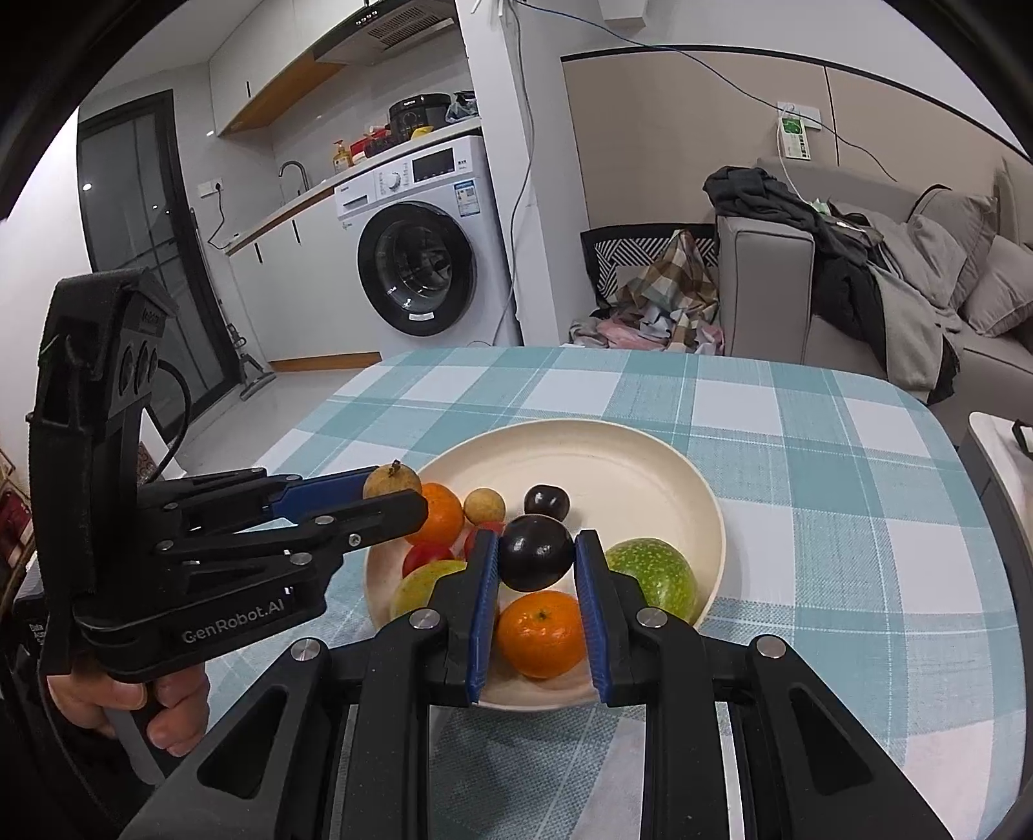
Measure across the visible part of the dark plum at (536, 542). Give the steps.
True size ~ 2.4 cm
Opposite edges: (536, 514), (536, 590)
Apparent size = 590 - 514 = 76 px
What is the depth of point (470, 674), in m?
0.070
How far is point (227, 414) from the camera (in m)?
1.785
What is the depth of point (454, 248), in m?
1.058
